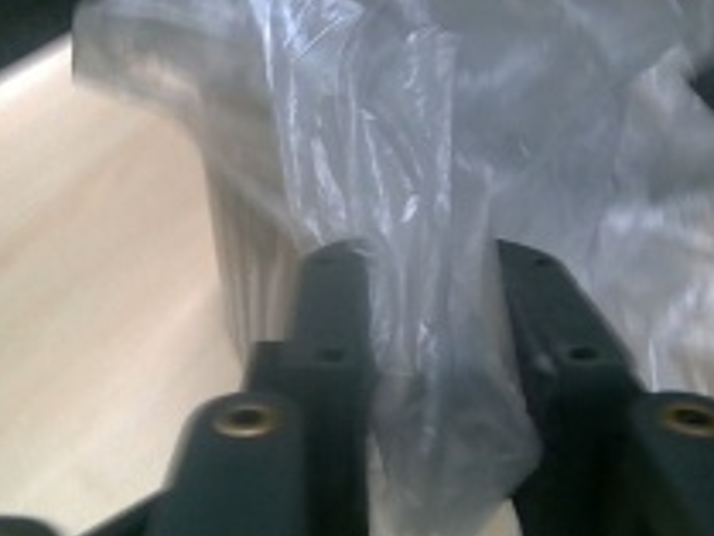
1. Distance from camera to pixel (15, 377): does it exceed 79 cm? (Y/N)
N
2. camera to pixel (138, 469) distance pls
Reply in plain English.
37 cm.
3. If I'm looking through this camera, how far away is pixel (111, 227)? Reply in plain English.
44 cm from the camera.
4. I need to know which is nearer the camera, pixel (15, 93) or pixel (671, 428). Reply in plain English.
Closer: pixel (671, 428)
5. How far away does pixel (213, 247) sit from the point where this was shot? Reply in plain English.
About 44 cm.
